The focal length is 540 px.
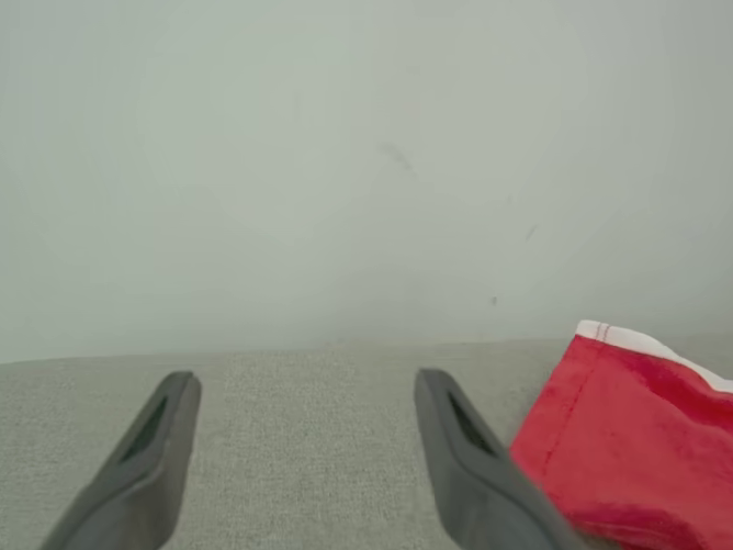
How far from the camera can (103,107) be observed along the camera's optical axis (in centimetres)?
49.7

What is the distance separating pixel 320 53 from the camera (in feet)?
1.689

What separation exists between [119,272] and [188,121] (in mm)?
184

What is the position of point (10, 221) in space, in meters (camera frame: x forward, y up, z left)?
(0.523, 0.057, 0.372)

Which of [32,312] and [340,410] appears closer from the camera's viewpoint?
[340,410]

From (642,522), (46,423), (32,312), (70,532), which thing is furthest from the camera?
(32,312)

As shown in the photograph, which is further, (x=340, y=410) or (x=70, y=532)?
(x=340, y=410)

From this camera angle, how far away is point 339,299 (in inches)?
24.63

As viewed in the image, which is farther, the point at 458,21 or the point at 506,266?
the point at 506,266

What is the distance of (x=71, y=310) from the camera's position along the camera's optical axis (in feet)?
1.887

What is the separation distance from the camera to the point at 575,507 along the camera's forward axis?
21.9 cm

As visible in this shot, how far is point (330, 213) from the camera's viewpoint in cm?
58.0

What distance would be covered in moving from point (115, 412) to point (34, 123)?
34.6 centimetres

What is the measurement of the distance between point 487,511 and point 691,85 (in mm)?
638

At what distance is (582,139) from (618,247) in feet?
0.463

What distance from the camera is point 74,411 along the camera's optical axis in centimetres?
30.1

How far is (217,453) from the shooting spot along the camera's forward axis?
0.866ft

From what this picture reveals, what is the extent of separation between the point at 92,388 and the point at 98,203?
0.273 m

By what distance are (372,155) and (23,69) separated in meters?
0.343

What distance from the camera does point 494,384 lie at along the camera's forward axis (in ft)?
1.109

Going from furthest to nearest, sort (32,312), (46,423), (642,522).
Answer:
(32,312) > (46,423) > (642,522)

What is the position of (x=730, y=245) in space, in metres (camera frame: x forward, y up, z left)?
(0.681, 0.033, -0.418)

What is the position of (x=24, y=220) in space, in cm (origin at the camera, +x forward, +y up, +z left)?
(52.6, 5.8, 35.8)
